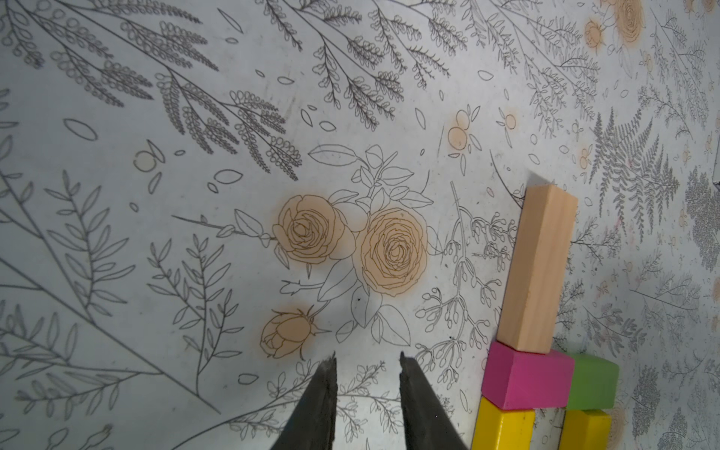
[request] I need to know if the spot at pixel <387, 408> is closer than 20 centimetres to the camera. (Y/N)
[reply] Y
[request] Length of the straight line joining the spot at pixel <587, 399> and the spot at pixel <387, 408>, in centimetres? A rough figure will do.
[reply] about 15 centimetres
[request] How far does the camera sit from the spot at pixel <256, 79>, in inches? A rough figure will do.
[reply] about 4 inches
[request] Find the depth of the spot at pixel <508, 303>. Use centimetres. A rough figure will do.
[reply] about 15 centimetres
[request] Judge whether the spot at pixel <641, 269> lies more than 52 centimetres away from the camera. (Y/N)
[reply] N
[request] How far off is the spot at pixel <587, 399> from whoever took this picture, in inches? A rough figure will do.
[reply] about 7 inches
